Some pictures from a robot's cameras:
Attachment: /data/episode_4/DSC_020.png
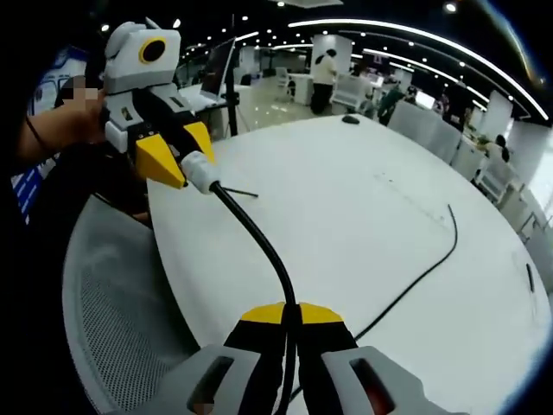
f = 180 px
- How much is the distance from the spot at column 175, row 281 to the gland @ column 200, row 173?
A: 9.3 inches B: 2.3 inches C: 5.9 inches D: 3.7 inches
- A
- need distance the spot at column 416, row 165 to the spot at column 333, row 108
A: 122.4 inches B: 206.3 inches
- A
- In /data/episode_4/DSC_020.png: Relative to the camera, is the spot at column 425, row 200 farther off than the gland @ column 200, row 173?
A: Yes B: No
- A
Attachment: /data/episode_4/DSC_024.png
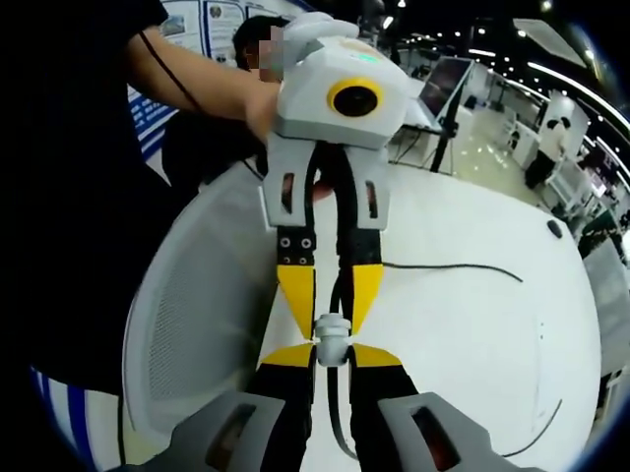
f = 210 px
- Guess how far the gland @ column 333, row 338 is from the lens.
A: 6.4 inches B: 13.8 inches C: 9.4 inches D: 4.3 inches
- D
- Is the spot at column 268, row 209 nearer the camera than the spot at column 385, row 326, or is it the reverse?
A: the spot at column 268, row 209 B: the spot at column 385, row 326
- A
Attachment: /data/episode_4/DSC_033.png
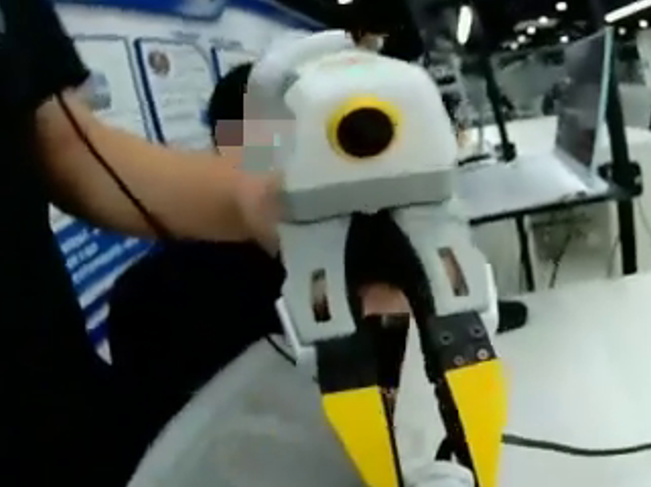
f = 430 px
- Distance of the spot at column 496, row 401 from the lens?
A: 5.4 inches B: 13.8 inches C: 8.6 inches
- A
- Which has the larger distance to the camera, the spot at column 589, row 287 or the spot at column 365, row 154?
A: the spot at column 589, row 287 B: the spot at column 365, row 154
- A
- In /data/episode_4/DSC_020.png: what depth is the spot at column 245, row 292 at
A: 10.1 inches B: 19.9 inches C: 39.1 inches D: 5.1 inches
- A
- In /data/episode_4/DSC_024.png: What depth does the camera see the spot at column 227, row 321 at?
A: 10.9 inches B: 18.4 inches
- A
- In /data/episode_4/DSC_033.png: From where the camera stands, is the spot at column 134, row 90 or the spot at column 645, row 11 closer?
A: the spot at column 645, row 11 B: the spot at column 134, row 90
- B
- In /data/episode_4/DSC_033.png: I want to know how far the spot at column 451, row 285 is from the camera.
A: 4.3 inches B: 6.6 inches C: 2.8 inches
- B
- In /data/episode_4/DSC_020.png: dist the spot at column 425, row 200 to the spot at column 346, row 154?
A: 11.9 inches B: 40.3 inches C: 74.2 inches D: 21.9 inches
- A
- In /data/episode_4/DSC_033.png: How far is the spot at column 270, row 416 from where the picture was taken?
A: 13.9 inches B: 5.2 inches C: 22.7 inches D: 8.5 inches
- A
